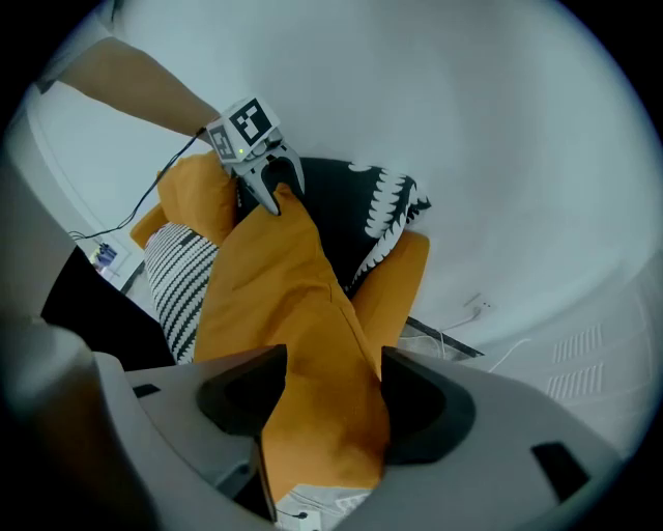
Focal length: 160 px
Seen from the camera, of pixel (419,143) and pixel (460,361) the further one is pixel (460,361).
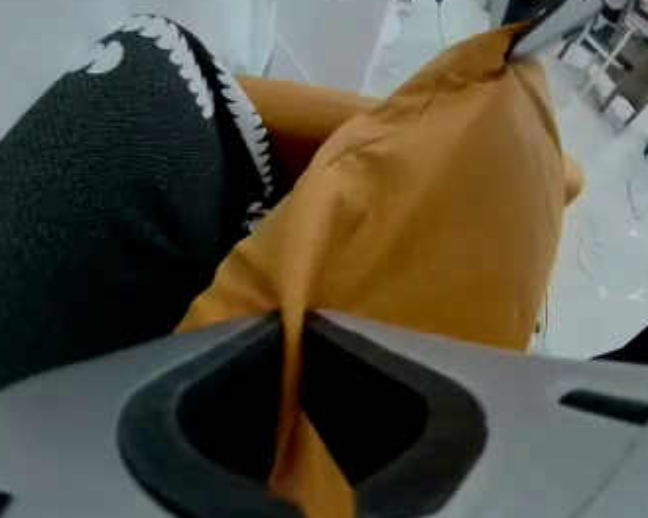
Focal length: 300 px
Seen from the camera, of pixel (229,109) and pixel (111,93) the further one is pixel (229,109).
